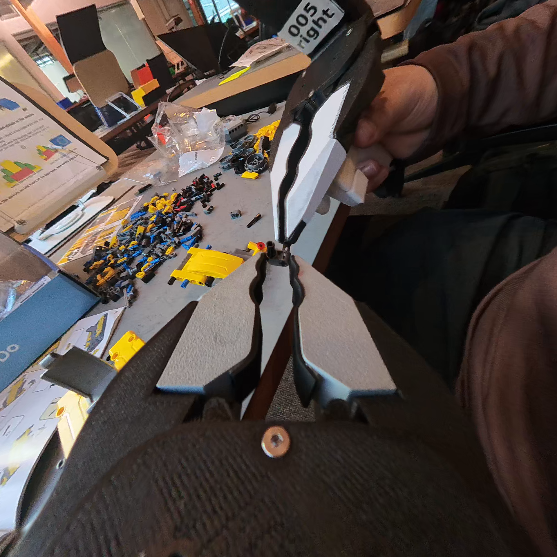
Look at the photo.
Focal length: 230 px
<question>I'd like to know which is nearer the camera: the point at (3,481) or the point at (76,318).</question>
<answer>The point at (3,481)</answer>
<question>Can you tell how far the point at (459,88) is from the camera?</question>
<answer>7 in</answer>
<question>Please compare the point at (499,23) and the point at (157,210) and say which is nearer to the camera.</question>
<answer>The point at (499,23)</answer>
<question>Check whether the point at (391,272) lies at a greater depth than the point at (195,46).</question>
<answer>Nope</answer>
